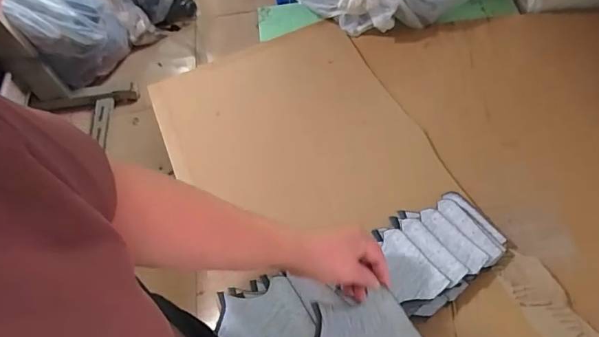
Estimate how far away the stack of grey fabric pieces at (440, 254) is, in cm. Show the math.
Opposite edges: (393, 296), (488, 219)
Physical size: about 16.4 cm
Apparent size = sqrt((488 - 393)^2 + (296 - 219)^2) = 122 px
Focal length: about 420 px
Distance from the camera = focal length * physical size / apparent size = 420 * 16.4 / 122 = 56.5 cm
